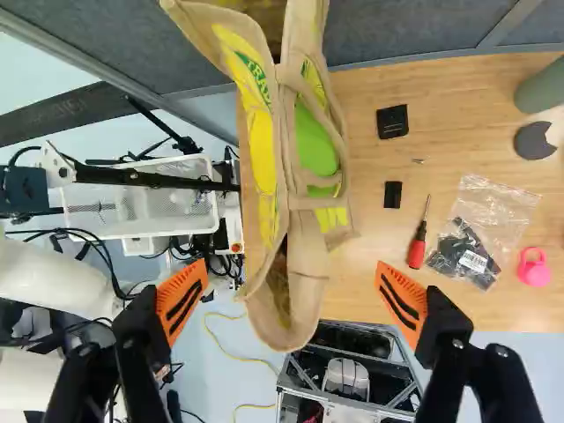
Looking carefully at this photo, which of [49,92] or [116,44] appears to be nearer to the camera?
[116,44]

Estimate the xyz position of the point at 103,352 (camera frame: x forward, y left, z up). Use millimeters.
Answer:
(106, 94, -67)

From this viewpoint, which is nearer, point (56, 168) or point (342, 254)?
point (56, 168)

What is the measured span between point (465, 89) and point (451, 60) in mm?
66

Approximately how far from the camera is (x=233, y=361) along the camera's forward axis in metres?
1.416

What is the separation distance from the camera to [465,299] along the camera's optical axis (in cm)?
47.1

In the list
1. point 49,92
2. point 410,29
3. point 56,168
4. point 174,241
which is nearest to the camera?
point 56,168

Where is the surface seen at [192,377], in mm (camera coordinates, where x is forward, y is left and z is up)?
(1505, 686, -1110)

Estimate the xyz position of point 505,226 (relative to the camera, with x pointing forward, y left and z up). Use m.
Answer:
(0.436, -0.452, -0.009)

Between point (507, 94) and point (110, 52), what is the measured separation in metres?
0.809

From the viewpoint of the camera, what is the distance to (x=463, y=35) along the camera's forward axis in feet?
1.344

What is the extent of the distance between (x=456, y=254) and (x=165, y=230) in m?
0.707

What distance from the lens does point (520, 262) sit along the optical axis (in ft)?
1.451

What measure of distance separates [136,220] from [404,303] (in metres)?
0.833

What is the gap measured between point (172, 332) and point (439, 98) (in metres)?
0.588

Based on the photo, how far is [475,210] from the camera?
444 millimetres

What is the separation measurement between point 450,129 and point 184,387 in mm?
2083

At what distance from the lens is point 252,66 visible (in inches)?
10.79

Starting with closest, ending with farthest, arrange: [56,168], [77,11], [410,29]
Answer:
[56,168], [77,11], [410,29]

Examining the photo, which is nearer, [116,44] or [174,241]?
[116,44]

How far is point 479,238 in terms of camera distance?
1.459ft

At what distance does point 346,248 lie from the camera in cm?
50.9

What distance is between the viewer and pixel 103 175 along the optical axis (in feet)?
0.869
